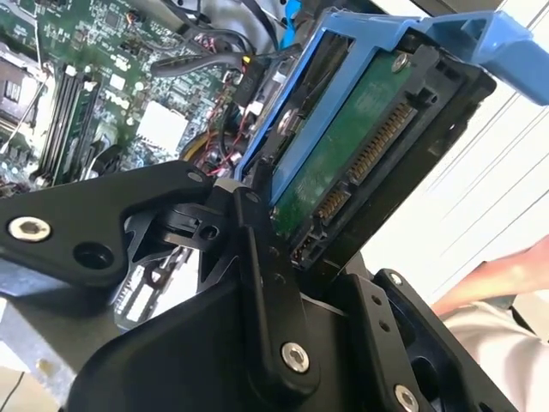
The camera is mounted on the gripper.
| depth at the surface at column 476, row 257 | 18.3 inches. |
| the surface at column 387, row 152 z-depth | 3.6 inches. |
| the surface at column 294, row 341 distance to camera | 2.7 inches. |
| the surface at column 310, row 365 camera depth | 2.6 inches. |
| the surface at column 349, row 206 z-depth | 3.9 inches. |
